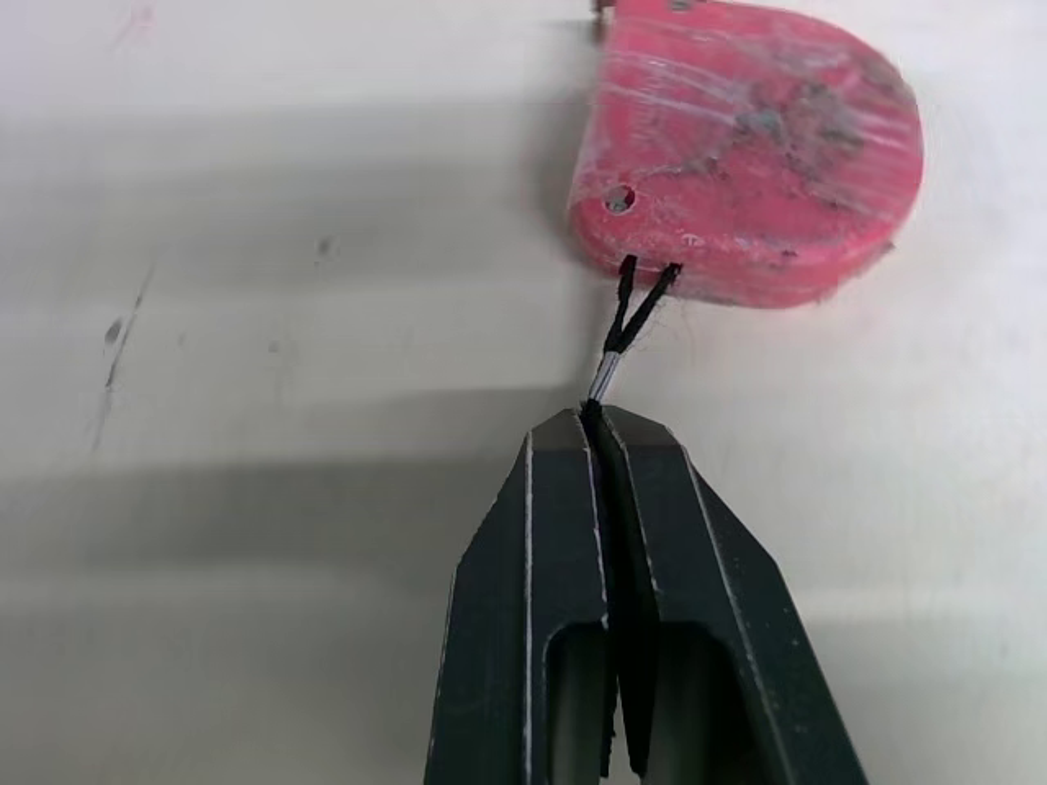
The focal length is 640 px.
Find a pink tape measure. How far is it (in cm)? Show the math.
Position in the image: (750, 156)
Edges: (589, 119), (915, 196)
Apparent span = sqrt((915 - 589)^2 + (196 - 119)^2) = 335 px
Physical span: about 5.7 cm
Distance = focal length * physical span / apparent span = 640 * 5.7 / 335 = 10.9 cm
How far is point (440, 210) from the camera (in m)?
0.121
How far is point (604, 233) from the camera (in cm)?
10.7
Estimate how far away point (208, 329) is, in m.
0.115
